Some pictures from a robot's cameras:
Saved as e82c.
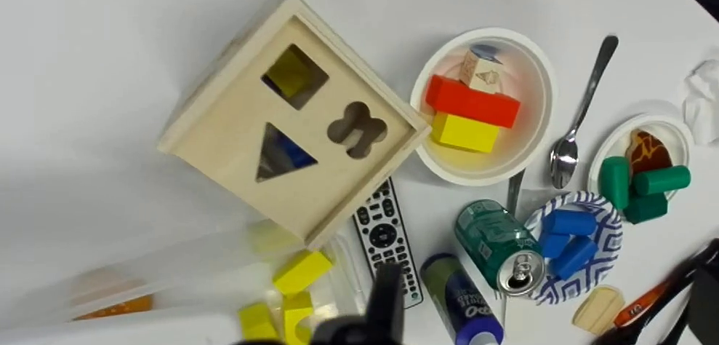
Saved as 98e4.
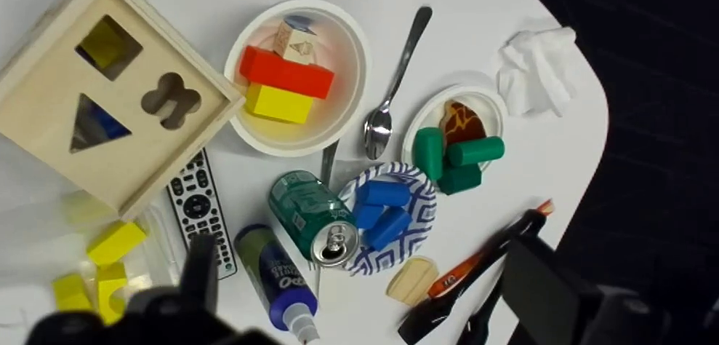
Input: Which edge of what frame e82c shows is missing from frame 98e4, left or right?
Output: left
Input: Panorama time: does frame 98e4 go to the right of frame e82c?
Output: yes
